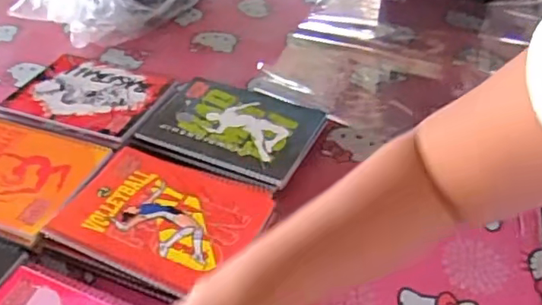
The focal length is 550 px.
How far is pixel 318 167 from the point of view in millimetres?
686

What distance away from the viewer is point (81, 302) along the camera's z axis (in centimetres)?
49.4

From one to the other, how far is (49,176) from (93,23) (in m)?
0.366

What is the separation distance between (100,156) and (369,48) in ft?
1.585

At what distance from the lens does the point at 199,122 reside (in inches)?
27.33

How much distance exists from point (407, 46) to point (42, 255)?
650mm

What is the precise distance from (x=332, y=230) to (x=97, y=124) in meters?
0.421

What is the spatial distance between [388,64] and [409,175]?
501 mm

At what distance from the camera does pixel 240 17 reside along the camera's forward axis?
3.253ft

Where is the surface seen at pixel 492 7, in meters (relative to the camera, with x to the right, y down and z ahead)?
(0.391, -0.258, 0.998)

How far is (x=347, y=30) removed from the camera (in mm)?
961

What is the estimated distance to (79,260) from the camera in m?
0.545

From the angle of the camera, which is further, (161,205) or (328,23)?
(328,23)

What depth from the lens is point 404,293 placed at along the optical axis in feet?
1.791

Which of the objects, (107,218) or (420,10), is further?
(420,10)

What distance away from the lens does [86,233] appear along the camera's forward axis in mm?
550

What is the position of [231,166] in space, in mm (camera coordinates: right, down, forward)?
(-46, 17, 640)

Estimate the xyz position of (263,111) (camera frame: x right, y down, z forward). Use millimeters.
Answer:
(-10, -54, 721)

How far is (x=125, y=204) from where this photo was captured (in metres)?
0.587

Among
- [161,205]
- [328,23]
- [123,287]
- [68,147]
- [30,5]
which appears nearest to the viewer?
[123,287]

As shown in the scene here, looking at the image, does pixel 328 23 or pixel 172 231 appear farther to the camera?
pixel 328 23

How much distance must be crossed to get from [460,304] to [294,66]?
0.419 m

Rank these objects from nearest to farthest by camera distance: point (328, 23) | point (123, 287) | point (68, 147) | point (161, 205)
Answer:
point (123, 287)
point (161, 205)
point (68, 147)
point (328, 23)
